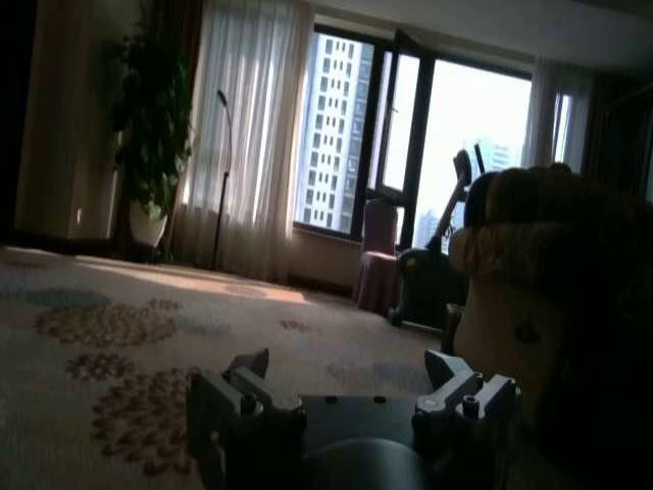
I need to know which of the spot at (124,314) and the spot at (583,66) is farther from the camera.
the spot at (583,66)
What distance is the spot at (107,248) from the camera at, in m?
3.16 meters
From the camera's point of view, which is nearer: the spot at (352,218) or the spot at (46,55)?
the spot at (46,55)
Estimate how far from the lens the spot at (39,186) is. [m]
2.70 meters
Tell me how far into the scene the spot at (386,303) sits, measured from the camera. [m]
3.22 meters
